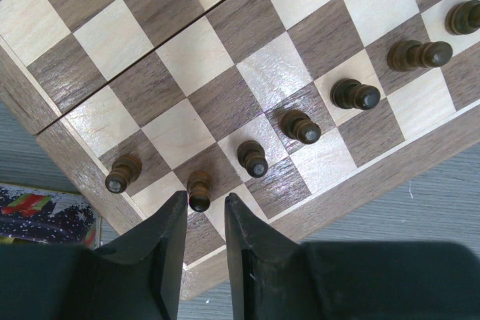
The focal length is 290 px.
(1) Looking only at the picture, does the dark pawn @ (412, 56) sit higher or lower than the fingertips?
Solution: Higher
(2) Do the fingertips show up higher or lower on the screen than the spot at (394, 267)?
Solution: Higher
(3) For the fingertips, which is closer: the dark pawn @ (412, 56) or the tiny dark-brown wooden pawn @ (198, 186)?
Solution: The tiny dark-brown wooden pawn
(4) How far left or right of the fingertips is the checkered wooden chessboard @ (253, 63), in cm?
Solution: Right 2.6 cm
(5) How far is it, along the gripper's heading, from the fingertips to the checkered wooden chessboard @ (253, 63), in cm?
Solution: 5.4 cm
